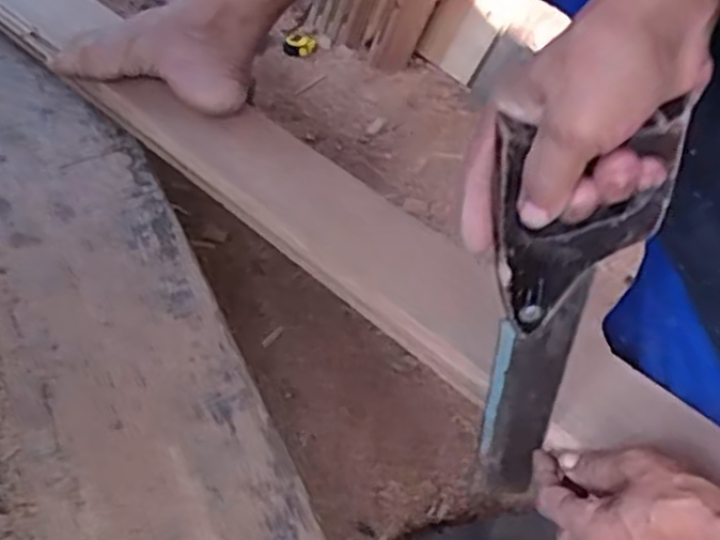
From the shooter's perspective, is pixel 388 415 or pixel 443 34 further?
pixel 443 34

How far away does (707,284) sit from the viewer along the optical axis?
0.482 m

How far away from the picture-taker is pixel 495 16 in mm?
1841

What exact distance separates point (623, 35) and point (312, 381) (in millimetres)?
1046

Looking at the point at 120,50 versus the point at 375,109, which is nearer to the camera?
the point at 120,50

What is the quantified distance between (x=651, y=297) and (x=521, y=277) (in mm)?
201

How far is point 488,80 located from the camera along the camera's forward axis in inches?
71.70

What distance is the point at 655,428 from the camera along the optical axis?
58.1cm

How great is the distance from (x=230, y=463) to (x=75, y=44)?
0.483m

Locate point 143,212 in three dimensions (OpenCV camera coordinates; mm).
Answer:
(-203, -54, 717)

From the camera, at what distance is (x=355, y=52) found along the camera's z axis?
195.3 centimetres

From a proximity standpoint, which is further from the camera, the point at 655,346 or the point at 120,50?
the point at 120,50

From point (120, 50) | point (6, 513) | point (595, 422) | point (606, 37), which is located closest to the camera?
point (606, 37)

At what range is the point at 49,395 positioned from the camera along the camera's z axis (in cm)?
58.6

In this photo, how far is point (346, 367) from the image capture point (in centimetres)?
133.6

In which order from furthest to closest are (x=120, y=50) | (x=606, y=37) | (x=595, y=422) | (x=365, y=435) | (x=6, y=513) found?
1. (x=365, y=435)
2. (x=120, y=50)
3. (x=6, y=513)
4. (x=595, y=422)
5. (x=606, y=37)

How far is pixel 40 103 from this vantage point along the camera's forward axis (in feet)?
2.689

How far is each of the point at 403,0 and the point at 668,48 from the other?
1568 millimetres

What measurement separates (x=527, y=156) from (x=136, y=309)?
1.266ft

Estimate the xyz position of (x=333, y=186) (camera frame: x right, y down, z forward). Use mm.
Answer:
(-26, -82, 761)

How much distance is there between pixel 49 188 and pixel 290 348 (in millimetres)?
681

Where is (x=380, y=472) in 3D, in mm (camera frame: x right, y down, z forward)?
(33, 319, 1234)

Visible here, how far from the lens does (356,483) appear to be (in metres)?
1.221
